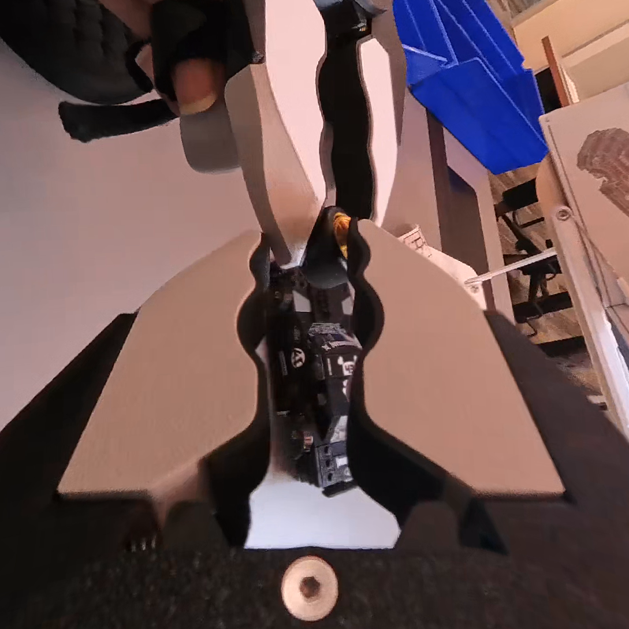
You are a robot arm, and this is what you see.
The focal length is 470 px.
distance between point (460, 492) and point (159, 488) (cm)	4.1
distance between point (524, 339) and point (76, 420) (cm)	7.9
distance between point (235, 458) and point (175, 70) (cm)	12.1
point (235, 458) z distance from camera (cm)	7.2
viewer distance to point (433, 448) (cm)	7.1
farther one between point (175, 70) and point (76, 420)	point (175, 70)
